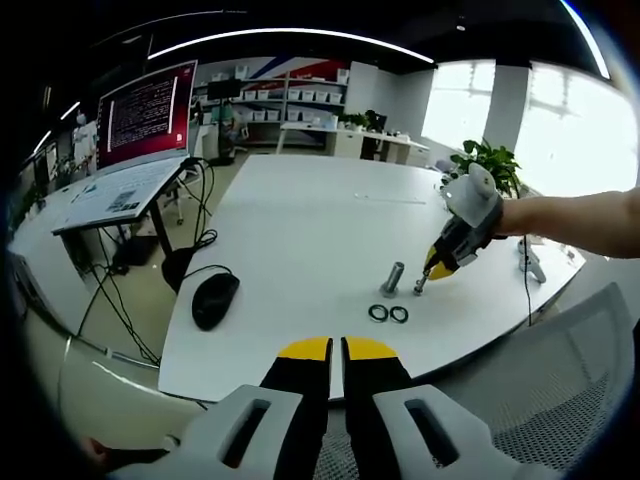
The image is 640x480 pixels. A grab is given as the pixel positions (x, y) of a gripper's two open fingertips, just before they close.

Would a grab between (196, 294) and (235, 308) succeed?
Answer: Yes

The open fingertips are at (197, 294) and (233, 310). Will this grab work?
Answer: Yes

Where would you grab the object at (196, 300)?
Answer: [[189, 305], [229, 319]]

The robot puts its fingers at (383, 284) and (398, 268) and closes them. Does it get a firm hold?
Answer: Yes

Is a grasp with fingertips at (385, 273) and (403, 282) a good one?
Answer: Yes

